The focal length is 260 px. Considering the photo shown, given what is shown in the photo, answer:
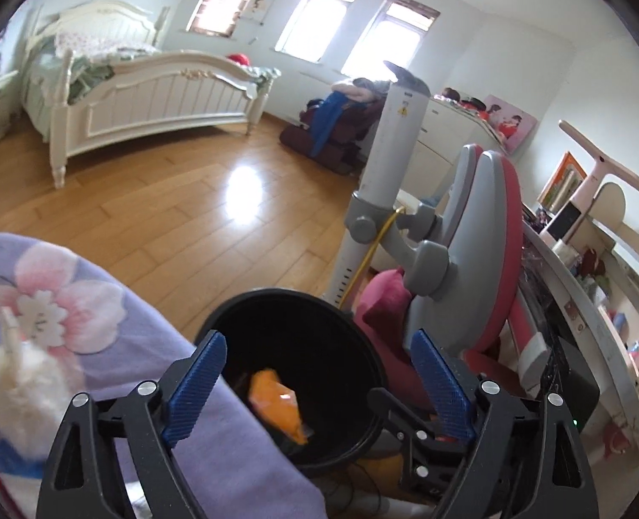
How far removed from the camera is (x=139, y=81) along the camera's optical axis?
2.953 feet

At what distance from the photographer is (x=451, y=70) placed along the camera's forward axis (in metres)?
2.029

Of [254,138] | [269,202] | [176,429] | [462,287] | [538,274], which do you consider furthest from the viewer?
[254,138]

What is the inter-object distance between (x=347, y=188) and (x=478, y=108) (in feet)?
4.645

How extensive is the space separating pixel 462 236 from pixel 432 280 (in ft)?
0.309

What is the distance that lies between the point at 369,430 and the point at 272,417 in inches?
7.62

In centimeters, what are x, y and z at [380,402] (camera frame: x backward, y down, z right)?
(-15.5, 9.6, 4.2)

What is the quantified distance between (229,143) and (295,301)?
192.5 cm

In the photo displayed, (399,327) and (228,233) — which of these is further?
(228,233)

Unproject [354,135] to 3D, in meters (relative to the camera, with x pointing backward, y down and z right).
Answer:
(-2.354, -1.215, 0.349)

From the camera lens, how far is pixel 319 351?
0.432 metres

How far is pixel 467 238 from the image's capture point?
0.374m

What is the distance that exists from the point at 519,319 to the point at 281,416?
412 mm

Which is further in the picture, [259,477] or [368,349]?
[368,349]

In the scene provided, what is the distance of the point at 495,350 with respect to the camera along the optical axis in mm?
342

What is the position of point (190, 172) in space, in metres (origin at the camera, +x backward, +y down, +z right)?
(-1.349, -0.517, -0.754)

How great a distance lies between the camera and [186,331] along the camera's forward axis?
2.297 ft

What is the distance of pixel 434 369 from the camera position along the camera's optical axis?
87mm

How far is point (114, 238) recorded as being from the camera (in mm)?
785

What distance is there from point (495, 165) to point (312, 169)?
201.5cm

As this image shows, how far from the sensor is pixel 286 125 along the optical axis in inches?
114.15

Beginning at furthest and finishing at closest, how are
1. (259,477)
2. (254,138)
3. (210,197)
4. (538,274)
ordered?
(254,138)
(210,197)
(538,274)
(259,477)

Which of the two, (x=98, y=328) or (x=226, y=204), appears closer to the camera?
(x=98, y=328)
